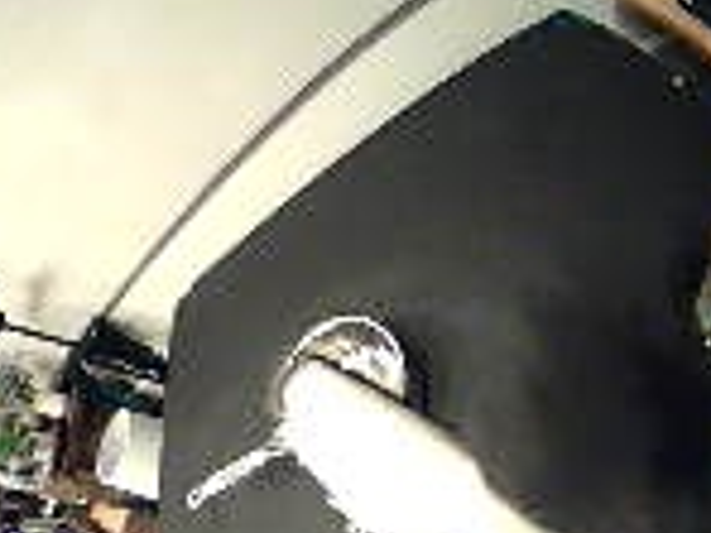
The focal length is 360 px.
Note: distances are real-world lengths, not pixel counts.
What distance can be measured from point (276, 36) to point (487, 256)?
508 millimetres

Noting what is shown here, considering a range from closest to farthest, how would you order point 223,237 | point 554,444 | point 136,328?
point 554,444 < point 223,237 < point 136,328

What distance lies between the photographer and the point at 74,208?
71.7cm

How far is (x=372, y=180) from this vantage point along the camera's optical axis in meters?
0.693

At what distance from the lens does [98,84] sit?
56.7 cm

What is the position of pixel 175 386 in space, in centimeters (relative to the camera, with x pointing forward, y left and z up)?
(77.4, 42.7, -28.2)

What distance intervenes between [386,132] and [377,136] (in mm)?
23

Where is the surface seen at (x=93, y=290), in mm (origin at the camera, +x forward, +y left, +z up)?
(901, 759, -35)

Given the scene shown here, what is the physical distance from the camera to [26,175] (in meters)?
0.615

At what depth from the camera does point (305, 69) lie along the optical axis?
67.3 centimetres

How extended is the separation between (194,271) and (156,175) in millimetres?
308

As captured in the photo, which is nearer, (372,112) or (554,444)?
(554,444)

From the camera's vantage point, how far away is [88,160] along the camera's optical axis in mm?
657

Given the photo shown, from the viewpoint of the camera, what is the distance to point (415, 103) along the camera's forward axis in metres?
0.729

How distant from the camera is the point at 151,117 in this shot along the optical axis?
64.9cm

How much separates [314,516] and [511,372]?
30.6 centimetres

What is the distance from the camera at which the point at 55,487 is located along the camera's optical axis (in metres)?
0.908

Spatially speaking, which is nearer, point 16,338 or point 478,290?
point 478,290

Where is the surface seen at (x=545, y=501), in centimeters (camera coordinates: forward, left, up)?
(29.7, -19.8, -20.2)

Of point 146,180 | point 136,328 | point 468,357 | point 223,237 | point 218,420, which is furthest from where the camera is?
point 136,328

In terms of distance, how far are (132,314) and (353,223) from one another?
801 millimetres

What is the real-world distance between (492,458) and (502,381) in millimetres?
81

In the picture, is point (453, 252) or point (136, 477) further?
point (136, 477)
